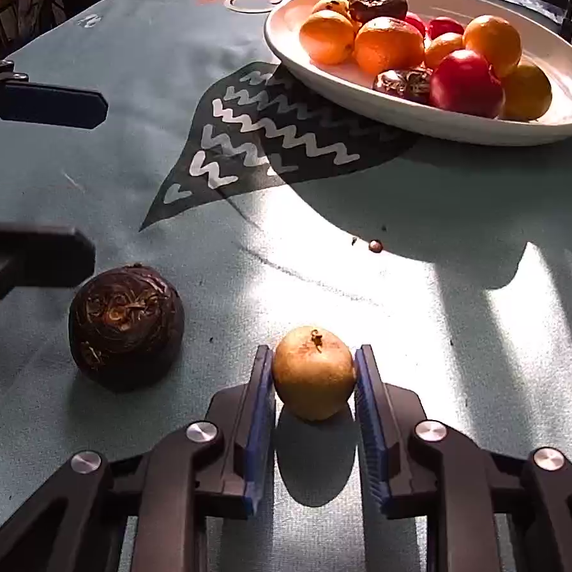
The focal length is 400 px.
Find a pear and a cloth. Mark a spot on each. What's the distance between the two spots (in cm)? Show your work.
Pear: pixel (313, 371), depth ≈ 10.4 cm
Cloth: pixel (545, 352), depth ≈ 12.8 cm
Difference in the image plane ≈ 8.7 cm
Depth difference = 12.8 - 10.4 = 2.4 cm
Distance = √(difference in the image plane² + depth difference²) = √(8.7² + 2.4²) = 9.0 cm
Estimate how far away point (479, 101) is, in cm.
16.7
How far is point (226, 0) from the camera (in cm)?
36.1
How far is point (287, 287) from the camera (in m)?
0.153
